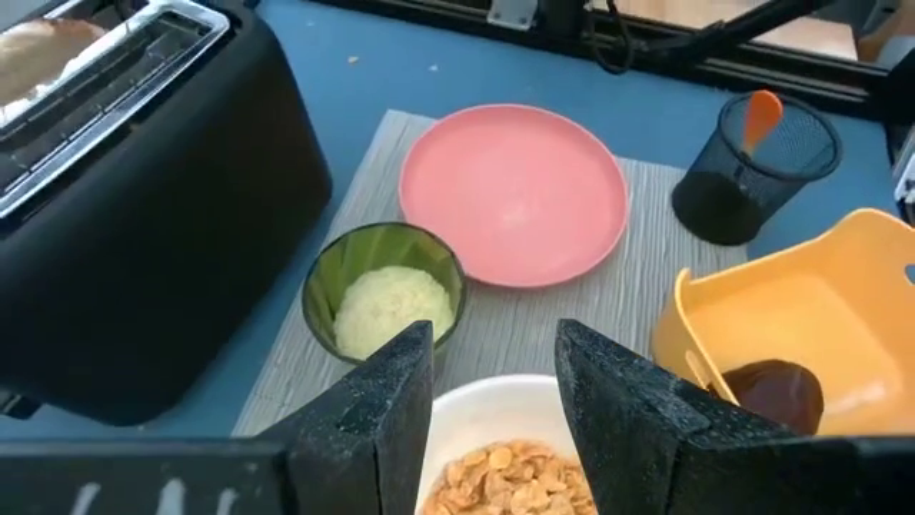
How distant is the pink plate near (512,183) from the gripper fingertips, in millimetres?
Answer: The fingertips are 339 millimetres from the pink plate near (512,183).
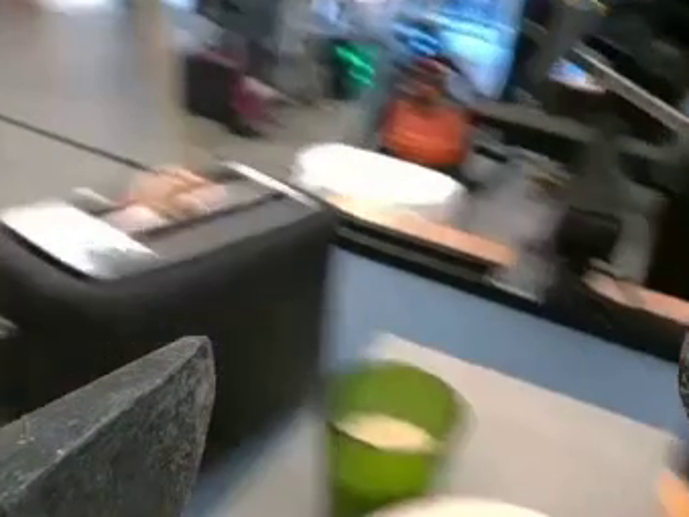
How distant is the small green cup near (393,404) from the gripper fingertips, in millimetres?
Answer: The fingertips are 343 millimetres from the small green cup near (393,404).
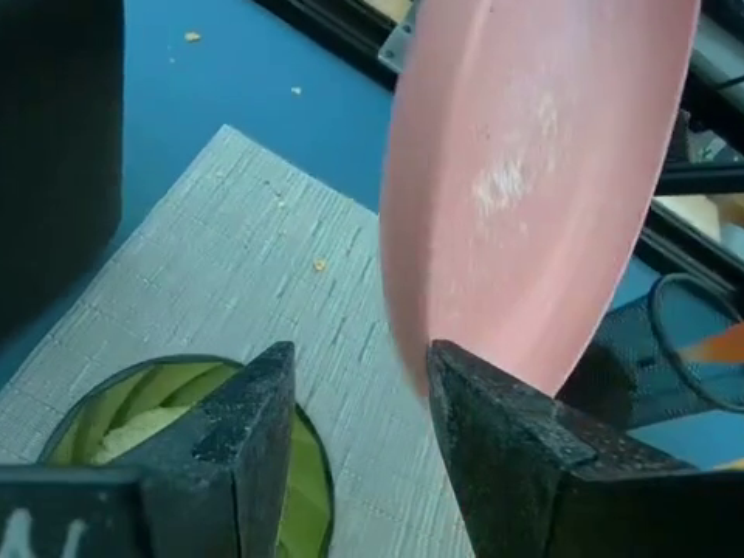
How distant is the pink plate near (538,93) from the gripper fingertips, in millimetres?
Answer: The fingertips are 100 millimetres from the pink plate near (538,93).
